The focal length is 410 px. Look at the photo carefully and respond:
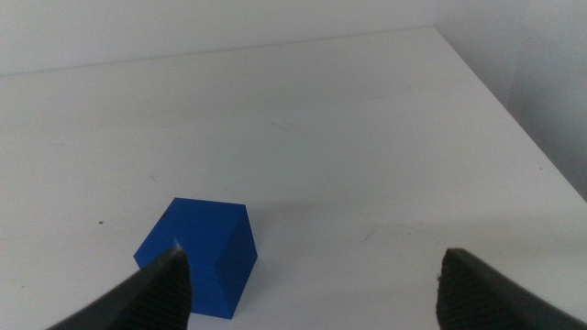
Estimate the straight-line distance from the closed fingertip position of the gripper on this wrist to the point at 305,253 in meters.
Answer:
0.17

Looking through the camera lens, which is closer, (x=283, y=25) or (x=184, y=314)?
(x=184, y=314)

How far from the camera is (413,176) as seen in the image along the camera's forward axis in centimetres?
33.4

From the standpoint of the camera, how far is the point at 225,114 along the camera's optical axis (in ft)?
1.48

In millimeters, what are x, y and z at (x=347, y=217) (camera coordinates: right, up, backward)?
(44, -37, -305)

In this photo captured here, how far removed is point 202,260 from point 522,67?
1.910 feet

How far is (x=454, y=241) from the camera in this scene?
0.905 feet

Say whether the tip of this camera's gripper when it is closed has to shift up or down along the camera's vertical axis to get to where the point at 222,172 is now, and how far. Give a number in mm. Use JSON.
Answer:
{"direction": "up", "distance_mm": 27}

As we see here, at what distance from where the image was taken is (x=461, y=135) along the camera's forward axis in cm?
37.0

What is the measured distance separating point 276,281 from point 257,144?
164mm

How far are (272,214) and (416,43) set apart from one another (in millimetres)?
352

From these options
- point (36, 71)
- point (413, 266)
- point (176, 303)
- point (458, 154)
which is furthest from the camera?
point (36, 71)

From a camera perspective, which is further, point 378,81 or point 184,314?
point 378,81

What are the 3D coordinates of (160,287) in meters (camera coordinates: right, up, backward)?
(-0.029, -0.028, -0.095)

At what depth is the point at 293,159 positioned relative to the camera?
371mm

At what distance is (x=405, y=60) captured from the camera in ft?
1.67

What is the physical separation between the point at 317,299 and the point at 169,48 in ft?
1.53

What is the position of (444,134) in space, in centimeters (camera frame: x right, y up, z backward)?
(14.2, 2.9, -37.5)

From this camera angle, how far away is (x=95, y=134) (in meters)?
0.45

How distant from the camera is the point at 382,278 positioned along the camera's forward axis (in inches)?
10.20

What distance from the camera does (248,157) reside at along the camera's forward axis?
15.05 inches

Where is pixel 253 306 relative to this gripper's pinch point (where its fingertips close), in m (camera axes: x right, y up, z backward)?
(-0.028, -0.054, -0.136)

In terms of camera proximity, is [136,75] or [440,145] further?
[136,75]

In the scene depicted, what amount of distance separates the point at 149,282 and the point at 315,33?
1.791ft

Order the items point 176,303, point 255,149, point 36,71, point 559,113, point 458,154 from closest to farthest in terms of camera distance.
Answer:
point 176,303
point 458,154
point 255,149
point 559,113
point 36,71

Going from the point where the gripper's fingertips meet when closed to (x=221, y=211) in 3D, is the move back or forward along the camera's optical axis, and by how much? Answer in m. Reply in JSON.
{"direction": "forward", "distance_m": 0.133}
